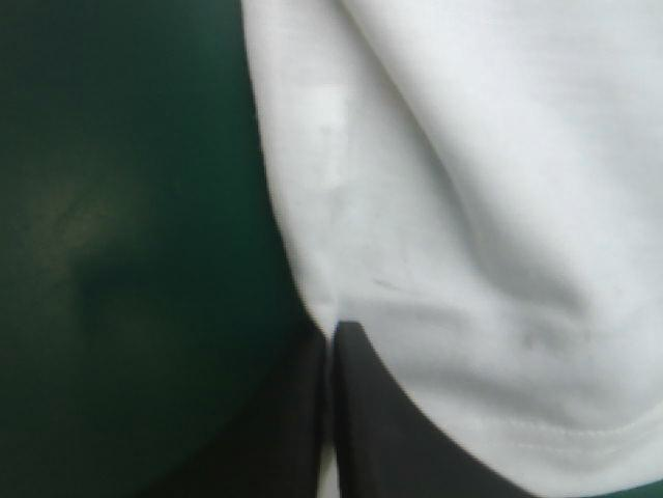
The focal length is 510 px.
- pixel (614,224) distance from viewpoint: 120 mm.
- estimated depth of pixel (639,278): 123 mm.
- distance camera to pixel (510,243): 113 mm.
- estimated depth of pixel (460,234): 114 mm.
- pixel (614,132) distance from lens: 115 mm.
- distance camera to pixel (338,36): 102 mm.
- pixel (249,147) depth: 102 mm.
